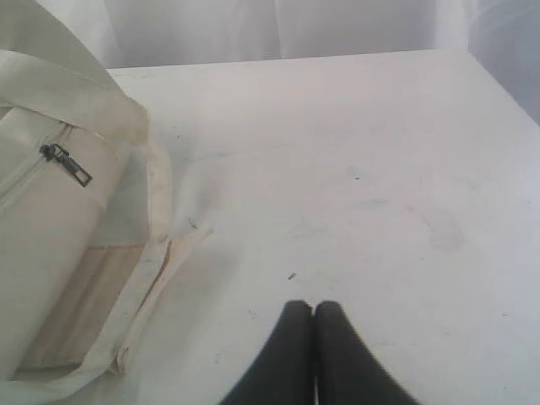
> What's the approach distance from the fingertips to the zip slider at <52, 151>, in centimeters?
18.7
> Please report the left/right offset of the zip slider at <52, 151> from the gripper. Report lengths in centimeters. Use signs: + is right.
-14.8
